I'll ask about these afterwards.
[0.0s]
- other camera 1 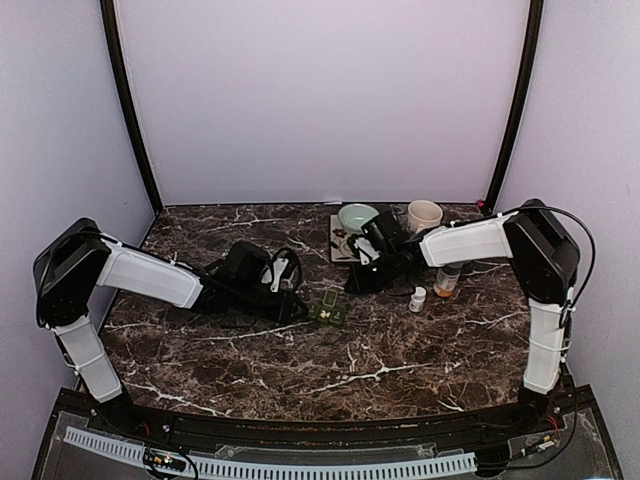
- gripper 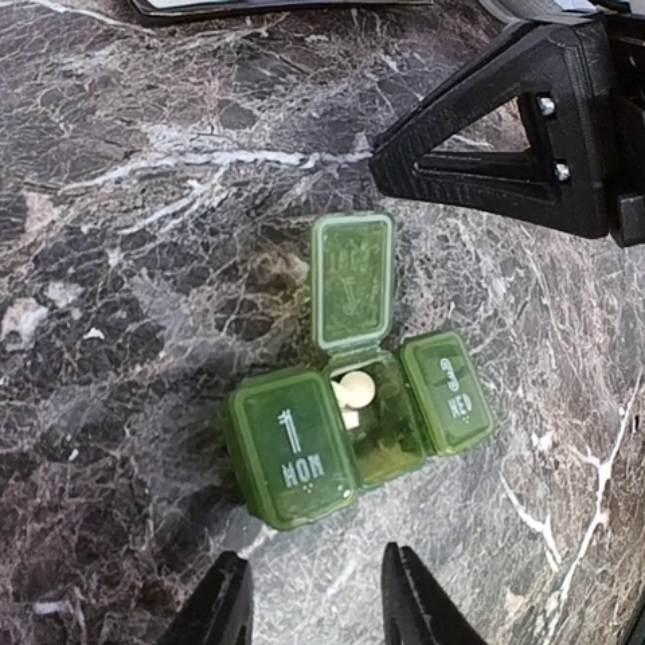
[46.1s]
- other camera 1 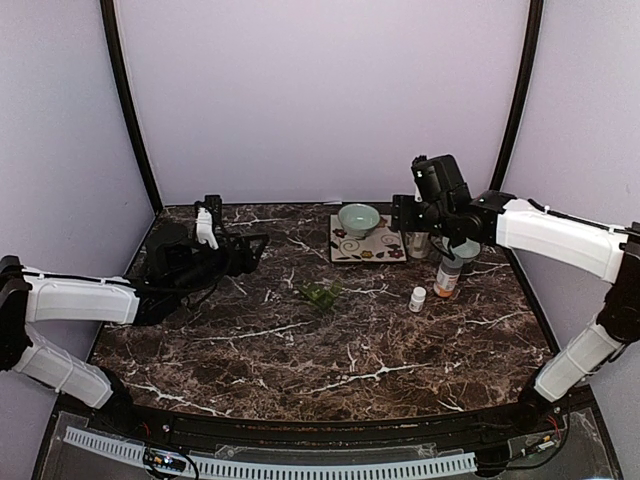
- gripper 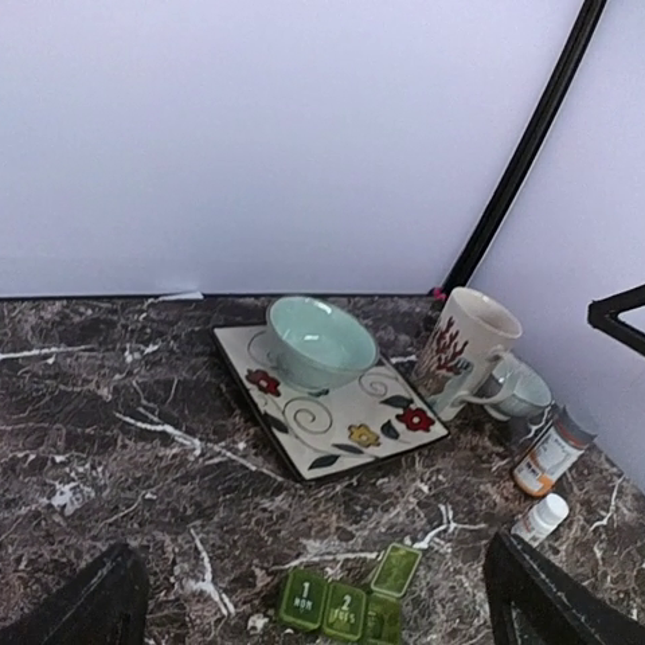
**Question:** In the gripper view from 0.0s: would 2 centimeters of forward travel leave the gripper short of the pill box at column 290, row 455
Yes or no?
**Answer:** Yes

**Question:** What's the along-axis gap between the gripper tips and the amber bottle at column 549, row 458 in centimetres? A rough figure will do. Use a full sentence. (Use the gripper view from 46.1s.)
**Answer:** The fingertips would draw level with the amber bottle at column 549, row 458 after a forward move of 28 centimeters.

